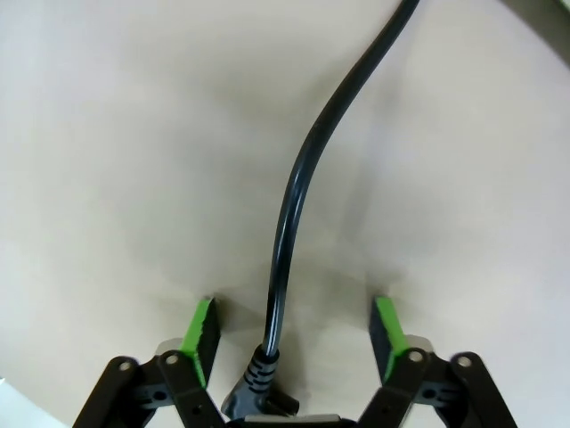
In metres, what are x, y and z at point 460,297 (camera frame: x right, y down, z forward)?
(0.087, 0.038, 0.143)

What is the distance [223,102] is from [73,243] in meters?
0.11

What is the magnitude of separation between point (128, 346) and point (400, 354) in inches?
5.69

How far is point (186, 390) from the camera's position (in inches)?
3.36

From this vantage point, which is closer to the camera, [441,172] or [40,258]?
[441,172]

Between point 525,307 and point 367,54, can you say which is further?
point 525,307

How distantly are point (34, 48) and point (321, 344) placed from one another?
0.21 meters

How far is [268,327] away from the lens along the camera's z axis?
13.1cm

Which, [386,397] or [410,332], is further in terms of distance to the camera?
[410,332]

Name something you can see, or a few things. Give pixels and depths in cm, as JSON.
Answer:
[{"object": "table", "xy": [108, 134], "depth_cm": 12.6}]

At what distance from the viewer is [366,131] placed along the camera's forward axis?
0.12 m

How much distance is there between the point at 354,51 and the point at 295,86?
2.8 centimetres

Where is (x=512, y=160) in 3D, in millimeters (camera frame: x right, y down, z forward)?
(105, -28, 121)

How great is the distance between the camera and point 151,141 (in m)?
0.13

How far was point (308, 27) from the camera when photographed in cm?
11.1

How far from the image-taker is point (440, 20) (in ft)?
0.35

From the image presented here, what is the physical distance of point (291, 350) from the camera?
0.507 feet

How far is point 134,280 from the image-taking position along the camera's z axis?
0.481ft
